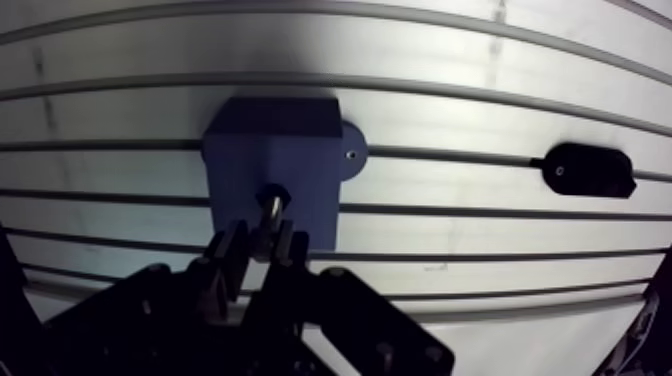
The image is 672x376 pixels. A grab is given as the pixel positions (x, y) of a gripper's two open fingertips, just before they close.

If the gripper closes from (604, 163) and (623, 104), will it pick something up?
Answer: No

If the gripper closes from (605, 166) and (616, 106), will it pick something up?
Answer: No

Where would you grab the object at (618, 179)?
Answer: [[584, 198], [598, 142]]

